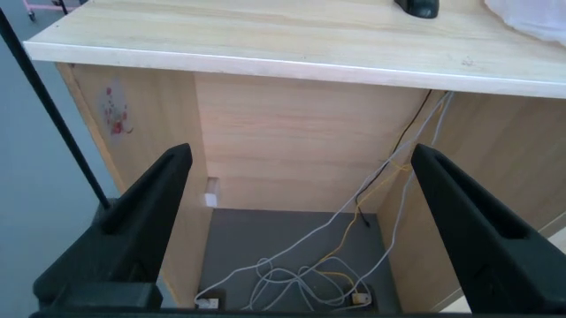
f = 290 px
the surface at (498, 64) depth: 34 centimeters.
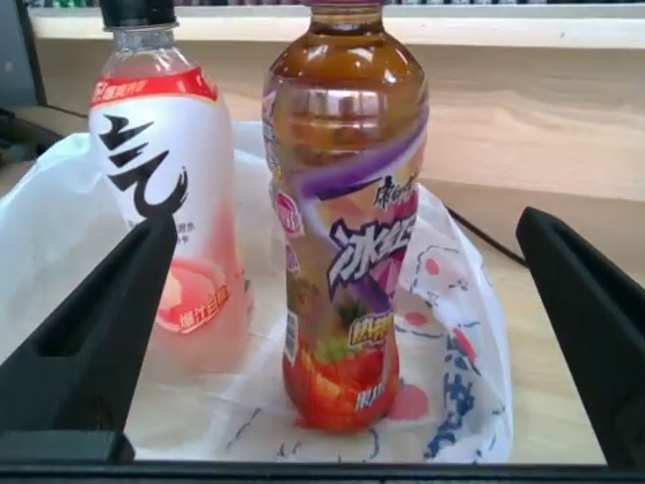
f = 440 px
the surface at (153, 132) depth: 19 centimeters.
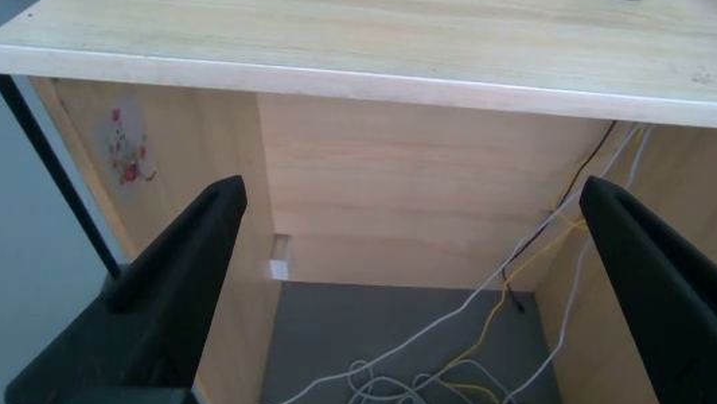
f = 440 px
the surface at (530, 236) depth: 110 centimeters.
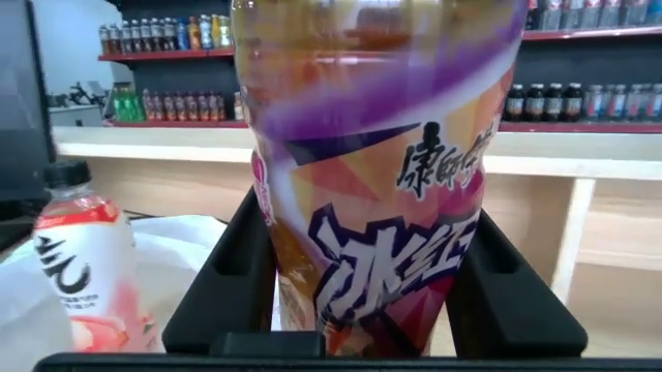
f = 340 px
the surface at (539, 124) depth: 156 centimeters.
